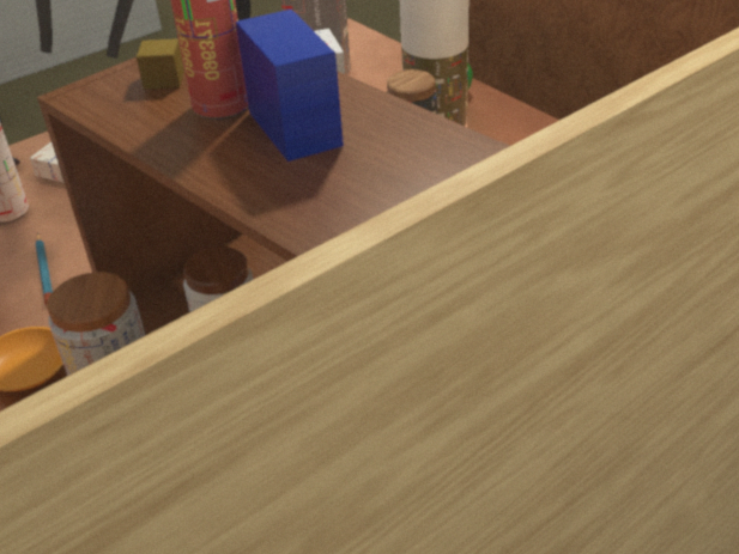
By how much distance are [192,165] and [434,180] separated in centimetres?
20.6

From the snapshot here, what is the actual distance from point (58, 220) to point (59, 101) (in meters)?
0.355

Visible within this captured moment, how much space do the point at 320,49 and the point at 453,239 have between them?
279mm

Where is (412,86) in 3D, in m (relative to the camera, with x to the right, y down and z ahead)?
(0.053, -0.235, 1.147)

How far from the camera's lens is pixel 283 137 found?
0.782m

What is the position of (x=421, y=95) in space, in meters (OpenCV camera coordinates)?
(0.063, -0.224, 1.143)

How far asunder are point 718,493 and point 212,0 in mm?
866

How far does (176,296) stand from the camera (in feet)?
3.524

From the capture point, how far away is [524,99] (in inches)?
63.80

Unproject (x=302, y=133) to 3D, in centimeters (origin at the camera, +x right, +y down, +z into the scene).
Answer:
(-5.6, -12.0, 78.4)

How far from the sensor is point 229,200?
755 millimetres

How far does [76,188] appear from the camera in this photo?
96.6cm

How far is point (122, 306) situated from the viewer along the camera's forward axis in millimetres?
906

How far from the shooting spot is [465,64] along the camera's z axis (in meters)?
1.220

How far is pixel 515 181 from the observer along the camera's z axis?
1.840 ft

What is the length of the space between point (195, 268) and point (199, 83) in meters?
0.190

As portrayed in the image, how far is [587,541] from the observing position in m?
0.941

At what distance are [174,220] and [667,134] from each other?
608mm
